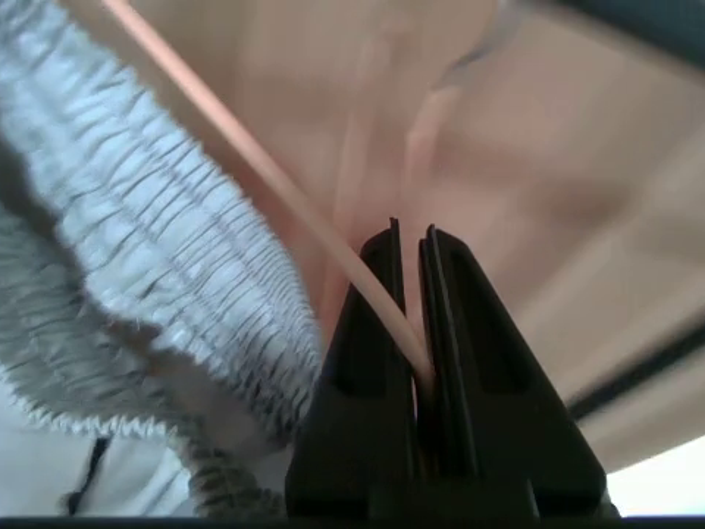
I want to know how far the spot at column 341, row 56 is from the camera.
Close to 49.2 cm.
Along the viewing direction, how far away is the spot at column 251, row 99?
That's 52.0 cm.
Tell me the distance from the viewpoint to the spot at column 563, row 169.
Estimated at 58.6 cm.
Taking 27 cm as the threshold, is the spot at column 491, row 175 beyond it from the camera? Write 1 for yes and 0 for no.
1
